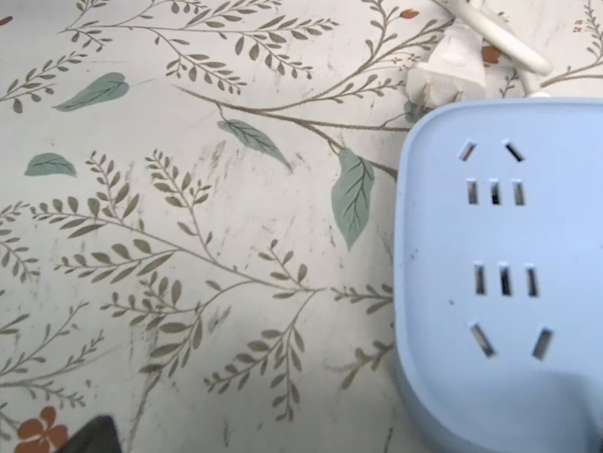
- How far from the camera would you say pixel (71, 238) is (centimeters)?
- ~18.9 cm
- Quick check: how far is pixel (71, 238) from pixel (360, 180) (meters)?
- ~0.107 m
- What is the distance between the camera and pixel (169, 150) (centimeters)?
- ~20.2 cm
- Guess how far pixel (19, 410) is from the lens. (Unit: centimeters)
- ~16.1 cm
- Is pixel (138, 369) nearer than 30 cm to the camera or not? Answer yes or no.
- yes
